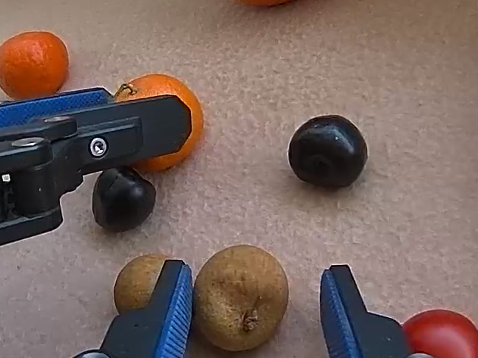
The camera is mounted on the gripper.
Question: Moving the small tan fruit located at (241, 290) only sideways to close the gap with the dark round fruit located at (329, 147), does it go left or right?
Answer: Right.

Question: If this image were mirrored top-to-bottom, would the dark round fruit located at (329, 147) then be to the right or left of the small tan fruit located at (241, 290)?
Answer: Right.

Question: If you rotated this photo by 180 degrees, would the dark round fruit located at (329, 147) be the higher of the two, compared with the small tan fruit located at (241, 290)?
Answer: No.

